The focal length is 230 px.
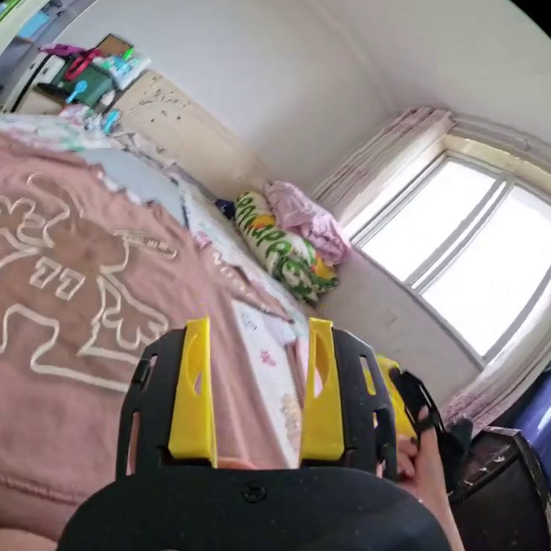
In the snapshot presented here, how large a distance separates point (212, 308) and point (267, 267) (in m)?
1.32

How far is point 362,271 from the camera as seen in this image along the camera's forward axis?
2178 millimetres

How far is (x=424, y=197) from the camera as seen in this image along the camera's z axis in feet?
8.51

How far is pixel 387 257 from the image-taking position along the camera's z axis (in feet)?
8.36

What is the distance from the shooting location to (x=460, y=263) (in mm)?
1913

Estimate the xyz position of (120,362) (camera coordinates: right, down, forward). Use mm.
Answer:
(-208, 109, 244)

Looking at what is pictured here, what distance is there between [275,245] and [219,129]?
1927mm

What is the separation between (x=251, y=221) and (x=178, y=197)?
2.948 feet

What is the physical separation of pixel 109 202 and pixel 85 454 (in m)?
0.68

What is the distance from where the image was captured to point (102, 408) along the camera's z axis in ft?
0.57

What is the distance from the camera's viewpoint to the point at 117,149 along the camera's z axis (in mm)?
1328

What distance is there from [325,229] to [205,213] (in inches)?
41.03

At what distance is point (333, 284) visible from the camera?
89.10 inches

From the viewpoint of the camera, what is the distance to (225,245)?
56.48 inches

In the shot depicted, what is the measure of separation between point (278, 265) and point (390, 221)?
1.84m

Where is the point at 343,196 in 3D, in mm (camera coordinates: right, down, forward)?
(871, -1031, 2803)

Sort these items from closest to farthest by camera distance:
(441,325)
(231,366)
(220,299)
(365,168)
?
(231,366) → (220,299) → (441,325) → (365,168)

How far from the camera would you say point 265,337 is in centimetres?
74.9

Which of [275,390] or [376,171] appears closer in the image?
[275,390]

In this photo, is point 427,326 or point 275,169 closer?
point 427,326

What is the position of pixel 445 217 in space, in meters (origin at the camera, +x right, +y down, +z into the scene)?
(2.002, -0.766, 2.266)

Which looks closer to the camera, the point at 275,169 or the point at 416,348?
the point at 416,348

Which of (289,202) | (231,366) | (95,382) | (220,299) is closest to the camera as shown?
(95,382)
